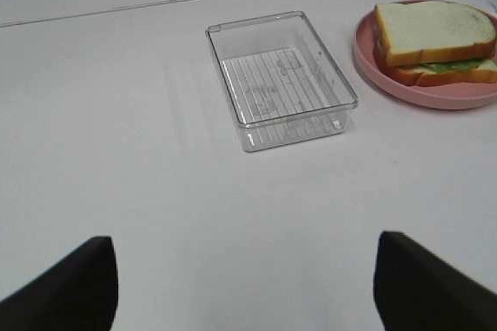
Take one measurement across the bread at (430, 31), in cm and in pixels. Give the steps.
Actual size ≈ 13.6 cm
Opposite edges: (381, 35), (495, 28)
Apparent size = √((495 - 381)² + (35 - 28)²) = 114 px
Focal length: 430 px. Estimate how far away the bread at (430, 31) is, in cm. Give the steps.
Depth = focal length · actual size / apparent size = 430 · 13.6 / 114 = 51.3 cm
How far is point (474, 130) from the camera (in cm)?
49.0
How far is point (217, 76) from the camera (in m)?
0.568
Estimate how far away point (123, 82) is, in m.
0.562
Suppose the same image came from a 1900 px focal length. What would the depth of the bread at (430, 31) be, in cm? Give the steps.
Depth = focal length · actual size / apparent size = 1900 · 13.6 / 114 = 226.7 cm
